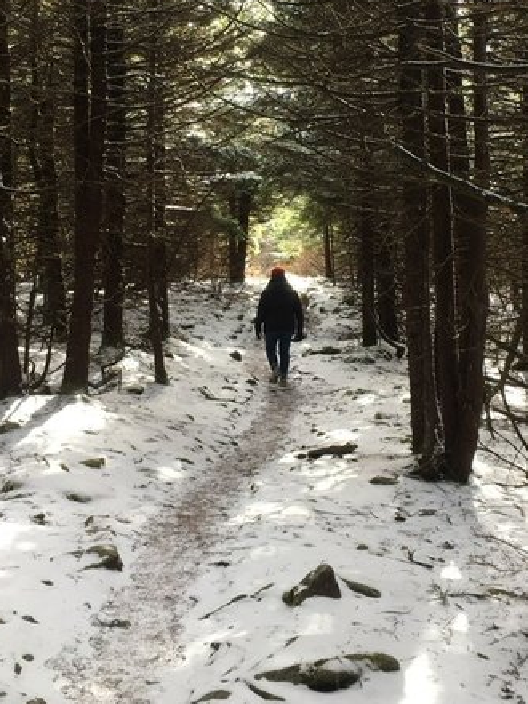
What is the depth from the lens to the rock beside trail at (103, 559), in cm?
648.8
